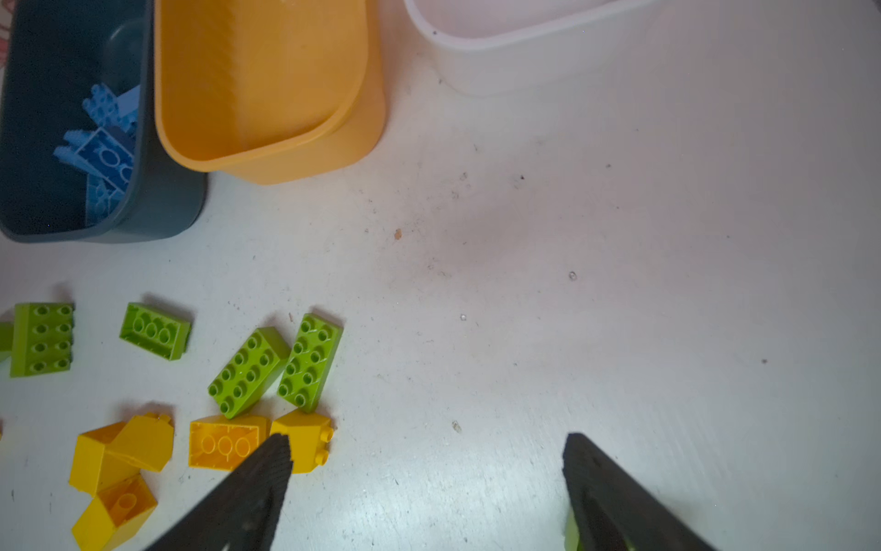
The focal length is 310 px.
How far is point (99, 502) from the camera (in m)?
0.244
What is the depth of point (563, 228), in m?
0.209
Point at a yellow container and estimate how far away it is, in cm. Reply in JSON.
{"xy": [270, 98], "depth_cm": 27.2}
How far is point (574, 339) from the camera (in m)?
0.201
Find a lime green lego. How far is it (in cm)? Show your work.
Pixel: (310, 360)
Endpoints: (290, 356), (329, 370)
Size in the image = √((329 − 290)² + (370 − 356)²) = 41 px
Real size ≈ 3.3 cm
Distance = focal length × real size ÷ size in the image = 310 × 3.3 ÷ 41 = 25.0 cm
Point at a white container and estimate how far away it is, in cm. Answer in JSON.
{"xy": [503, 44], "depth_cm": 16.3}
